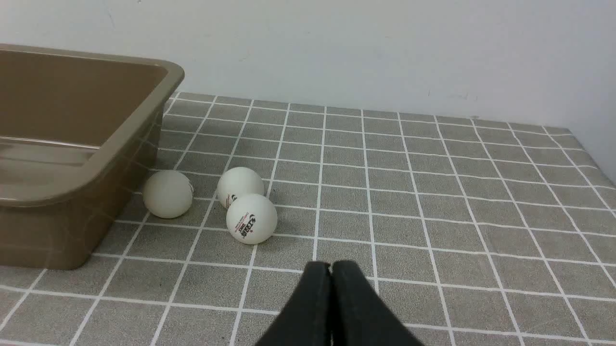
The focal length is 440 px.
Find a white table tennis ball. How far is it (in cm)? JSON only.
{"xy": [251, 213], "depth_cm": 33.9}
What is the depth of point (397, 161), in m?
0.461
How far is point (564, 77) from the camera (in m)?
0.554
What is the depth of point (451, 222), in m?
0.385
